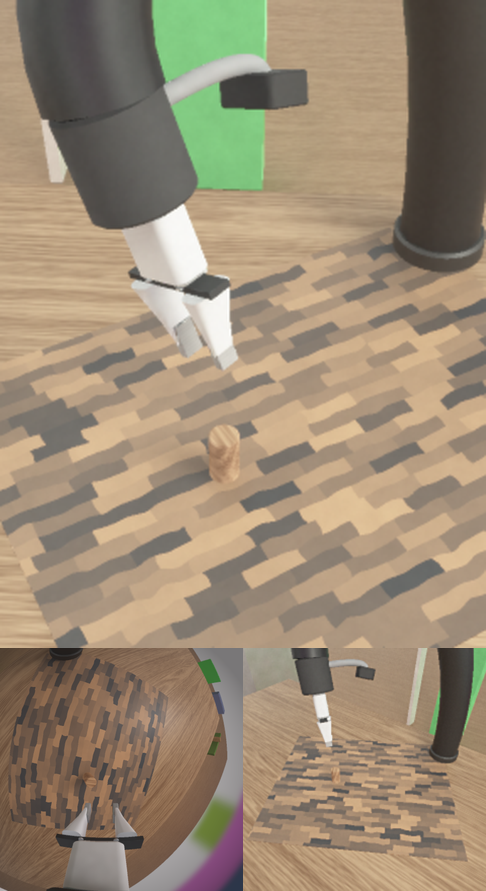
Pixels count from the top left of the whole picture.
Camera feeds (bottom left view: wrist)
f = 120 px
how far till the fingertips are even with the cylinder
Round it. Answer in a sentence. Counting only the direction the gripper points, the cylinder is ahead of the jaw tips by 8 cm.
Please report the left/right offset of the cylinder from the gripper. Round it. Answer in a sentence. Laterally, the cylinder lies away from the gripper tips by 3 cm to the left.
